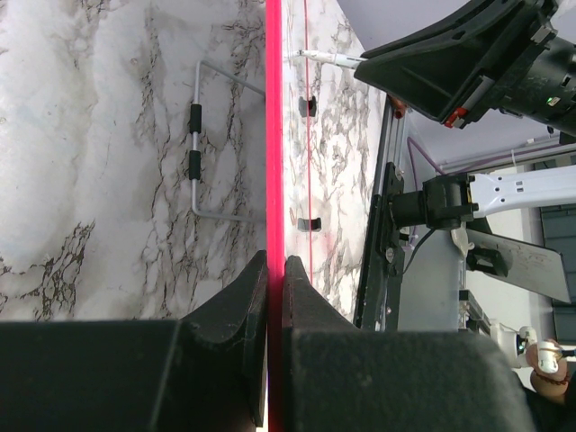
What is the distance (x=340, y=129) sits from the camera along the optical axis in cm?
55.9

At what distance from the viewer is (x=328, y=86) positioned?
0.548 metres

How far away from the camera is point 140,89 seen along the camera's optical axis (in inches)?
11.49

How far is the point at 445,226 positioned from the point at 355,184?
16.4 cm

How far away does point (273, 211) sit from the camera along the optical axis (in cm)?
12.4

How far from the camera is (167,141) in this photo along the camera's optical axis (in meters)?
0.306

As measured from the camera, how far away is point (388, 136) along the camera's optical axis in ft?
2.329

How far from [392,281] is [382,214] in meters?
0.122

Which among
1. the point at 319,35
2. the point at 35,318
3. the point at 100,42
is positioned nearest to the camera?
the point at 35,318

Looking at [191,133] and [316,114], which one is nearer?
[191,133]

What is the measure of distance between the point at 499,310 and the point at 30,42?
68.71 inches

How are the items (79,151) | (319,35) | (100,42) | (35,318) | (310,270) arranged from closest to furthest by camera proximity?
(35,318)
(79,151)
(100,42)
(310,270)
(319,35)

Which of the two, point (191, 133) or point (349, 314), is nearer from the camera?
point (191, 133)

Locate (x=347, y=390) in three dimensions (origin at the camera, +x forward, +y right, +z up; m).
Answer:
(0.035, 0.006, -0.017)

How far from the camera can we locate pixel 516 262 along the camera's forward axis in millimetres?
1128

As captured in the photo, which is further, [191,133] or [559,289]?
[559,289]

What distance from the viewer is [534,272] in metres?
1.086

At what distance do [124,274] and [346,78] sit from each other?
1.629 feet

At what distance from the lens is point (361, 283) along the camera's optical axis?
1.814ft

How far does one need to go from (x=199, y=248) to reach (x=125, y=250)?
2.70 inches

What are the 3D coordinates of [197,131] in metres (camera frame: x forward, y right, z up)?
(0.330, -0.087, 0.083)

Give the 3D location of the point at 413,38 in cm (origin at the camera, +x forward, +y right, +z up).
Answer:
(27.4, 9.6, 14.3)

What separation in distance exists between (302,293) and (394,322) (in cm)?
56.7
